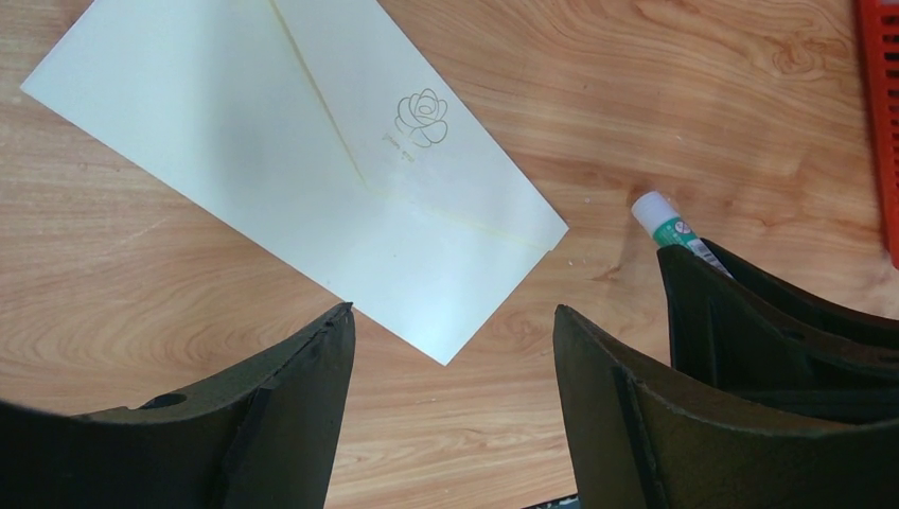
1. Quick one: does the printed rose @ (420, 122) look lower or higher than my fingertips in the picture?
Higher
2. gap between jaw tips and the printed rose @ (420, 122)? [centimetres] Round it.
10
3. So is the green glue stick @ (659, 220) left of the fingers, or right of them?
right
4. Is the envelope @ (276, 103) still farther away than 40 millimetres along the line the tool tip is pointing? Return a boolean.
True
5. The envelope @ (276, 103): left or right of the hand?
left
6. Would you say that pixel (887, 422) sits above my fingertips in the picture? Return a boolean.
False
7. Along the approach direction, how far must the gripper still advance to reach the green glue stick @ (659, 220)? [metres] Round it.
0.10
